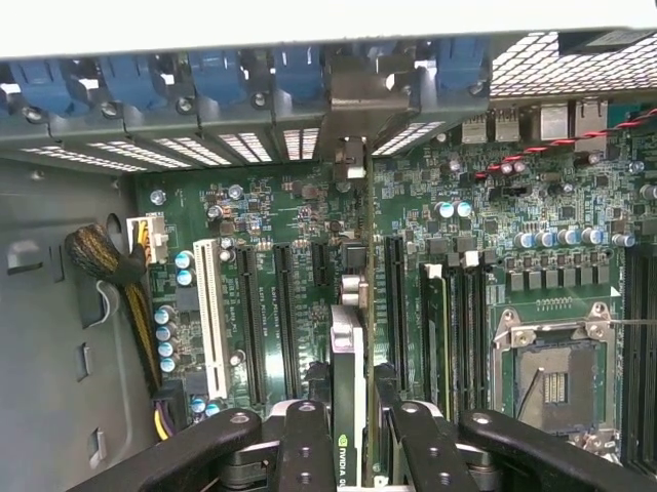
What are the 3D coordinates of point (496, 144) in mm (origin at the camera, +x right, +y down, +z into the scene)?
(94, -60, 224)

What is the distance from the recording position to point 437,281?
8.13 inches

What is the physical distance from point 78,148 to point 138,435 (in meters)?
0.154

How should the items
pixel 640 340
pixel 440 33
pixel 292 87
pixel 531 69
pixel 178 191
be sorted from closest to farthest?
pixel 440 33
pixel 292 87
pixel 531 69
pixel 178 191
pixel 640 340

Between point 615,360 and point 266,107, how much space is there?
25.6 cm

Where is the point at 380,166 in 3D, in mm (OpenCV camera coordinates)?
(29, -47, 224)

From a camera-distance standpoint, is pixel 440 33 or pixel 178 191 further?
pixel 178 191

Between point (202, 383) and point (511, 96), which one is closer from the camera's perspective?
point (511, 96)

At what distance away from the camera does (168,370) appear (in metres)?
0.222

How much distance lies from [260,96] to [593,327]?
23.3 cm

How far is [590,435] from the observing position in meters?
0.245

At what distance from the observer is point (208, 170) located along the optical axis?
219 millimetres

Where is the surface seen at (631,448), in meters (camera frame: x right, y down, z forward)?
(0.189, 0.122, 0.248)

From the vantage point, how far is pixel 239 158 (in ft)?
0.608

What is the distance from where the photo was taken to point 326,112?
4.48 inches

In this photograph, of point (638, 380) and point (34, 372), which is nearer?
point (34, 372)

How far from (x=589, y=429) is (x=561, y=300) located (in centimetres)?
8.4

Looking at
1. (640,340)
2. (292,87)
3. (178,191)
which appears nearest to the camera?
(292,87)

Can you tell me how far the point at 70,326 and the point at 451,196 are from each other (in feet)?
0.640

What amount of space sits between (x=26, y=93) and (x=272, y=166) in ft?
0.431

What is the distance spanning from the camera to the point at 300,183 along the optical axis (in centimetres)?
22.1

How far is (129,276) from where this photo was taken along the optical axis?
0.539 ft

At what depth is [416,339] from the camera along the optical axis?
0.234 m
